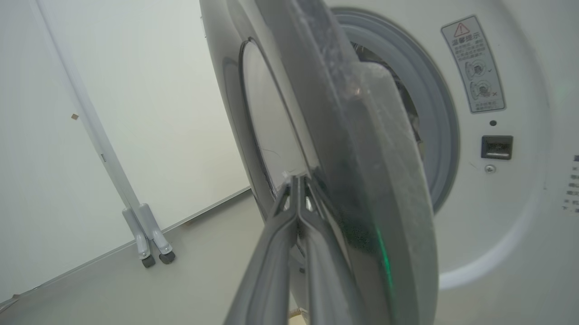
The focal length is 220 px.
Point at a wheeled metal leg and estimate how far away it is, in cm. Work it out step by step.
Position in the image: (168, 255)
Edge pixels: (140, 204), (170, 262)
Size in the image = sqrt((170 - 140)**2 + (262 - 204)**2) = 65 px
Actual size ~ 28.2 cm
Depth = focal length * actual size / size in the image = 220 * 28.2 / 65 = 95.4 cm
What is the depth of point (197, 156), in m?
1.07
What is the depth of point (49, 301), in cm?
86.7
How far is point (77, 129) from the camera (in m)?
0.80
